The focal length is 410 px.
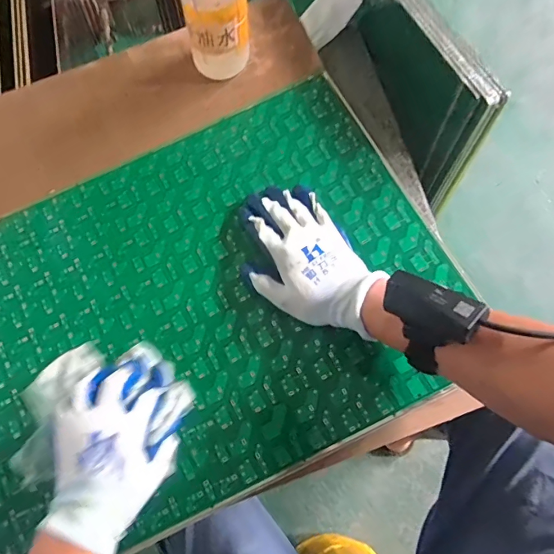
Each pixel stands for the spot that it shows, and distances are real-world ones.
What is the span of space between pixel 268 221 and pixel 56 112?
1.094 feet

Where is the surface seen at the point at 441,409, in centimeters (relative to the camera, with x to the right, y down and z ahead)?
(16.1, 13.3, 42.2)

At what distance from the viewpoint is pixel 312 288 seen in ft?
1.349

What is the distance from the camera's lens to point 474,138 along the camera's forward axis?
1.686 feet

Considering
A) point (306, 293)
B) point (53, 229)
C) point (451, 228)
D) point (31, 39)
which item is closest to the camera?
point (306, 293)

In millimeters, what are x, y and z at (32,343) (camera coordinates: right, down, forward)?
(-269, 73, 419)

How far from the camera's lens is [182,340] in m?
0.430

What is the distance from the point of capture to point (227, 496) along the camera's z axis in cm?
38.1

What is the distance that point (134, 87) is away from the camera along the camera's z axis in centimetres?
55.4

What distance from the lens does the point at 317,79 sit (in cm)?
55.6

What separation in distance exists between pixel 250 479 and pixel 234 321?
161 mm

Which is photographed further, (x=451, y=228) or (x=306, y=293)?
(x=451, y=228)

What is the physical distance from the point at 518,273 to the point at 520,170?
25.2 cm

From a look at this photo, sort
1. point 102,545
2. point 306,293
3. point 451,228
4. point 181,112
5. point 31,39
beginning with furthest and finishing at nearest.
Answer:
point 451,228, point 31,39, point 181,112, point 306,293, point 102,545

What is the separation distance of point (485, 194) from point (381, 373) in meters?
0.811

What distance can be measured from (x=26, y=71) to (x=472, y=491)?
0.915 metres

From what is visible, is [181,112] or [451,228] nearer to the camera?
[181,112]

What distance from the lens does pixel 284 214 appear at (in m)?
0.452

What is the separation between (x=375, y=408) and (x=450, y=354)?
10.9cm

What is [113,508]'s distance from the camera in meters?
0.314

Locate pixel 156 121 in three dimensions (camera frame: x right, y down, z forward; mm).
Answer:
(-161, -205, 548)

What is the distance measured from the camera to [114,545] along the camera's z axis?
30.9 cm

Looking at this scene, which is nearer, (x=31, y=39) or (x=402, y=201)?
(x=402, y=201)
